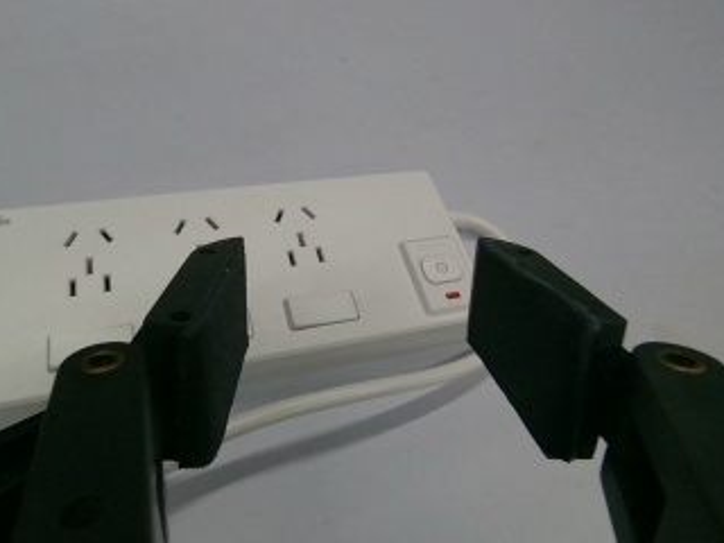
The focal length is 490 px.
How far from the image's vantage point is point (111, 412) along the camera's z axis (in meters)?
0.061

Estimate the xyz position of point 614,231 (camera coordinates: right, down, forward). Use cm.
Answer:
(14.6, -2.3, 29.5)

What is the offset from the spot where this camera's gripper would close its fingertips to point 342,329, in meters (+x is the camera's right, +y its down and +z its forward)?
(-0.009, 0.016, 0.086)

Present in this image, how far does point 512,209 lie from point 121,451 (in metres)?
0.264

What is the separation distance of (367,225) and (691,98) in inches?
12.44

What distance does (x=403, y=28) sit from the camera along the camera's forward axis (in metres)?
0.362

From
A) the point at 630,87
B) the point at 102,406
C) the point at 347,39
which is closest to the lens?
the point at 102,406

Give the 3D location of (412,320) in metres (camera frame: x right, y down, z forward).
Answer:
(0.021, 0.021, 0.210)

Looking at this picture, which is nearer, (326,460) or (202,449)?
(202,449)

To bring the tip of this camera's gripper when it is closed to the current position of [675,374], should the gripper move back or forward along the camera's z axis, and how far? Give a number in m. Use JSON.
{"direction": "back", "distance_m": 0.041}

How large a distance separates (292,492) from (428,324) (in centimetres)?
8.6

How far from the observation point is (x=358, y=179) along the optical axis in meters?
0.245

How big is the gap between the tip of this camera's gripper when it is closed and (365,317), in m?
0.092

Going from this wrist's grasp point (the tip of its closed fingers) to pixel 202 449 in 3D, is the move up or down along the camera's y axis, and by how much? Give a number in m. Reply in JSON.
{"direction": "down", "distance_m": 0.021}

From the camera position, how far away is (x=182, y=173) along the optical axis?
254mm

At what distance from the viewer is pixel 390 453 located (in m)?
0.203

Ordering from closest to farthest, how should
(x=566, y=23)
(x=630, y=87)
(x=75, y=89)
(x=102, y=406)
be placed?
(x=102, y=406) → (x=75, y=89) → (x=630, y=87) → (x=566, y=23)

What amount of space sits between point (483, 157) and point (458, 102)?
48 millimetres

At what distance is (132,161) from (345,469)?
7.38 inches

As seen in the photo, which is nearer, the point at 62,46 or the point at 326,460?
the point at 326,460

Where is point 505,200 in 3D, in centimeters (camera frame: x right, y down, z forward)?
(8.2, -4.1, 28.9)

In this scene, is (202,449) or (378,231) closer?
(202,449)

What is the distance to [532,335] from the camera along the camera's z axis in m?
0.092

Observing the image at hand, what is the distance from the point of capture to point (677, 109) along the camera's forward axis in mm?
380

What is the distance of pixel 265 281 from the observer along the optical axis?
203mm

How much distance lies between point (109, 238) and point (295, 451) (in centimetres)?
11.7

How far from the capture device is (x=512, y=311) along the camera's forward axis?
9.8 cm
